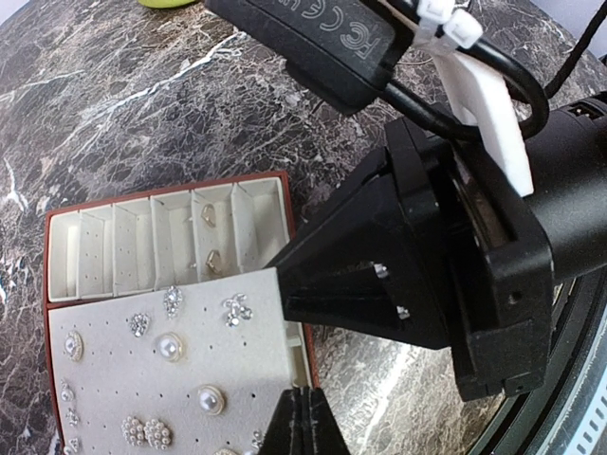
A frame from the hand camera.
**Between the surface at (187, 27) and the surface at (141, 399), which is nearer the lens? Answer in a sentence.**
Of the surface at (141, 399) and the surface at (187, 27), the shallower in depth is the surface at (141, 399).

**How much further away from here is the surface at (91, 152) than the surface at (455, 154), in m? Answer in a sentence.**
Relative to the camera, the surface at (91, 152) is deeper than the surface at (455, 154) by 0.117 metres.

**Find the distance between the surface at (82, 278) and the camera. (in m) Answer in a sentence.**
The surface at (82, 278) appears at a camera distance of 0.156 metres.

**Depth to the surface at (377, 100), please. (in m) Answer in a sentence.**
The distance between the lens and the surface at (377, 100) is 0.223 metres.

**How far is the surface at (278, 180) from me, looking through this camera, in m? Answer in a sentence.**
Along the camera's viewing axis, the surface at (278, 180) is 0.174 metres out.

